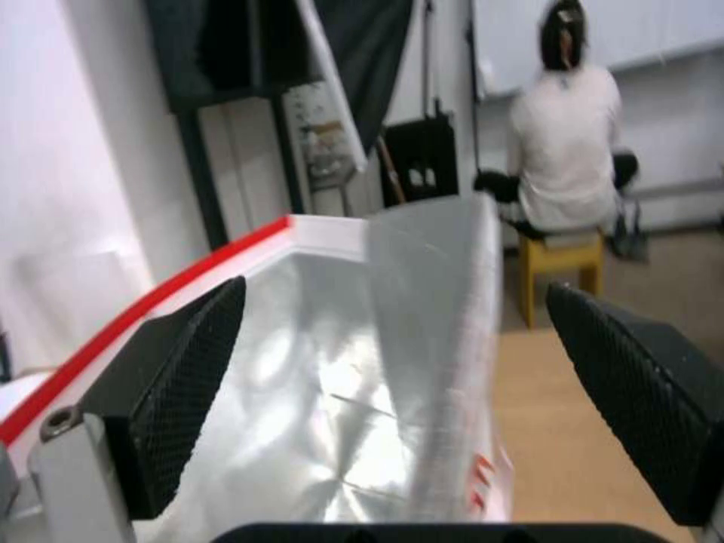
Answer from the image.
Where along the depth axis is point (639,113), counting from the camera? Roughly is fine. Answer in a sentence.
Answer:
The camera is separated from point (639,113) by 2.3 m.
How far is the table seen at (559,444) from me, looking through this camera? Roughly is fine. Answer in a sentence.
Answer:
Looking through the camera, the table seen at (559,444) is about 0.4 m away.
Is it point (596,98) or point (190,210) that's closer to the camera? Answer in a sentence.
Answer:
Comparing point (596,98) with point (190,210), the nearer to the camera is point (190,210).
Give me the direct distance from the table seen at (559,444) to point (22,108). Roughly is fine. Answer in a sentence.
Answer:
In the real scene, the table seen at (559,444) and point (22,108) are separated by 1.0 m, point to point.
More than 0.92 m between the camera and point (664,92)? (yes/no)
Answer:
yes
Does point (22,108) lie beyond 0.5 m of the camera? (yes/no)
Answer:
yes
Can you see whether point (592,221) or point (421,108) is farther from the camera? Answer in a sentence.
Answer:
Measured from the camera, the farther of point (592,221) and point (421,108) is point (421,108).
